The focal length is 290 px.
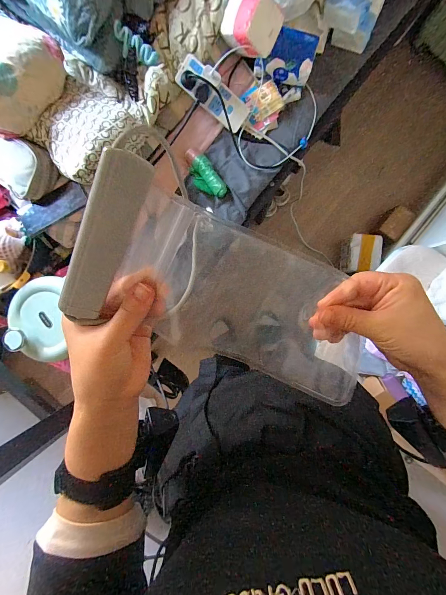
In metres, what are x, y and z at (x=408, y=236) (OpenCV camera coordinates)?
(0.691, -0.227, 1.064)

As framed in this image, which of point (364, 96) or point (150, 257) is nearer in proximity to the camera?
point (150, 257)

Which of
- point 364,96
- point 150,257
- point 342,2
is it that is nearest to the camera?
point 150,257

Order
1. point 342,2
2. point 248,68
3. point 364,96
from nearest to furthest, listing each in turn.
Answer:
point 342,2 → point 248,68 → point 364,96

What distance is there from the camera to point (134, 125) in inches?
24.79

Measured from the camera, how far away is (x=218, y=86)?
2.167 feet

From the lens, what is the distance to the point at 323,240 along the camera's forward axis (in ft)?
3.862

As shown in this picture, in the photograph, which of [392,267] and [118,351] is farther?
[392,267]

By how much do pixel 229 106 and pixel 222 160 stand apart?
12.3 cm

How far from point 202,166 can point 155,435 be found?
655 mm

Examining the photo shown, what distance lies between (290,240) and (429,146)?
61.5 centimetres

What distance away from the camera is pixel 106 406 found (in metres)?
0.217

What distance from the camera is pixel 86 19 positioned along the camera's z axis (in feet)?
1.973

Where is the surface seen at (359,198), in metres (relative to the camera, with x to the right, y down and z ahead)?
(0.561, -0.407, 1.174)

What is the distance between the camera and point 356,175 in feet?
3.842

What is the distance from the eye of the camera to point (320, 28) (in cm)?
70.6

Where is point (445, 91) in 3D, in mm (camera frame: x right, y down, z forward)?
(848, -787, 1092)

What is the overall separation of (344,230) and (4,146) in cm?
112.9

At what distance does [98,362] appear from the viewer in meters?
0.203

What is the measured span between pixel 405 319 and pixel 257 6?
0.725 m

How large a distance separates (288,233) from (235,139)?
0.519 m

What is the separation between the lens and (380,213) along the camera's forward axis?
3.797ft
